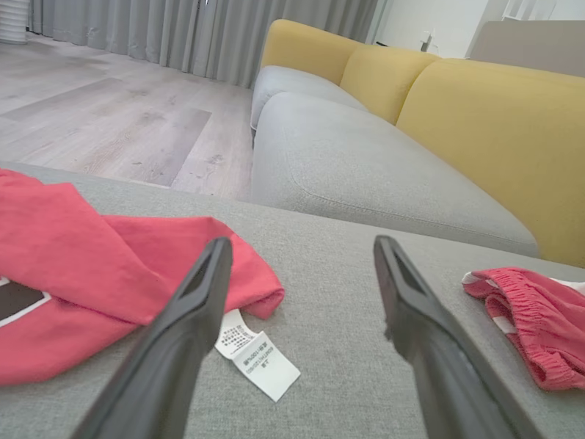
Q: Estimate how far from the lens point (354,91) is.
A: The camera is 227.2 cm from point (354,91).
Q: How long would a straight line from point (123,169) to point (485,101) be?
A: Straight line: 119.9 cm.
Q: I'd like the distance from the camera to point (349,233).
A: Its depth is about 41.5 cm.
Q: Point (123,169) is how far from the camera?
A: Depth: 125.2 cm.
